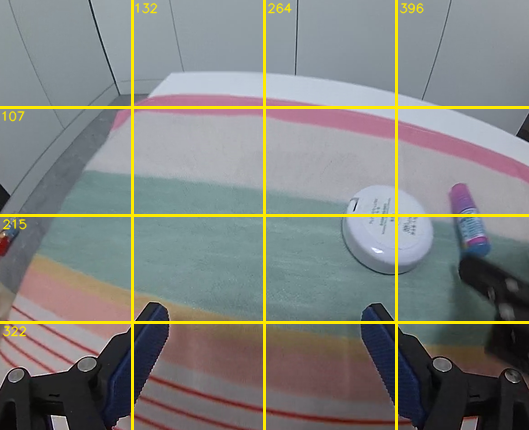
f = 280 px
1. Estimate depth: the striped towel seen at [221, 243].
16.0 cm.
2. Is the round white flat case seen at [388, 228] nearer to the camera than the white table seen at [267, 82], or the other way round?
The round white flat case.
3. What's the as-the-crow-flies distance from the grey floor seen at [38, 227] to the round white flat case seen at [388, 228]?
105.3 cm.
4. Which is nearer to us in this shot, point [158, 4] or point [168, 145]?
Point [168, 145].
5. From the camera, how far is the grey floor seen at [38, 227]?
74.2 cm.
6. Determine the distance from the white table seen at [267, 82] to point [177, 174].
14.9 cm.
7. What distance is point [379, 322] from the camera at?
9.4 cm.
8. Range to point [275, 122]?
22.8 cm.
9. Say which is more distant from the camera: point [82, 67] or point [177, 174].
Point [82, 67].
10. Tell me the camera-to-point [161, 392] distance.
11.1 cm.
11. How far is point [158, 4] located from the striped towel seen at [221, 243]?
110.1 cm.
